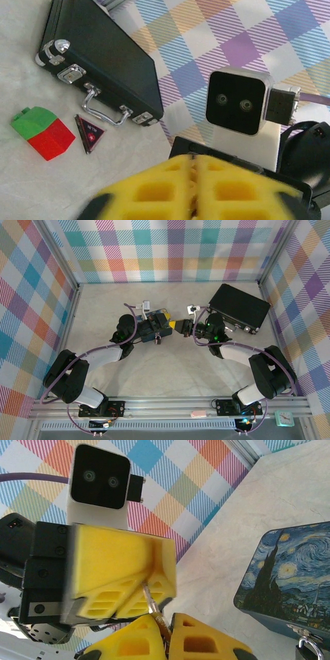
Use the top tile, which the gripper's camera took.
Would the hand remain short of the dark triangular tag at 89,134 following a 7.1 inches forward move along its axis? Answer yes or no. yes
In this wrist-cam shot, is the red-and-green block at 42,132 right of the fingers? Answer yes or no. no
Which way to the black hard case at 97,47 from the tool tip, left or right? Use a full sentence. Relative to the gripper, the black hard case at 97,47 is on the left.
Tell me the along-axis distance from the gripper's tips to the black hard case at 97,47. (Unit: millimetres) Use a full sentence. The black hard case at 97,47 lies ahead of the gripper tips, along the gripper axis, by 352 millimetres.
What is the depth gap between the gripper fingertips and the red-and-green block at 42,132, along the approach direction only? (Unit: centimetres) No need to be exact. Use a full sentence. The axial distance from the jaws to the red-and-green block at 42,132 is 17 centimetres.
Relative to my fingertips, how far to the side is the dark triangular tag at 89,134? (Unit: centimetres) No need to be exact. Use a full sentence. Laterally, the dark triangular tag at 89,134 lies away from the gripper tips by 17 centimetres to the left.
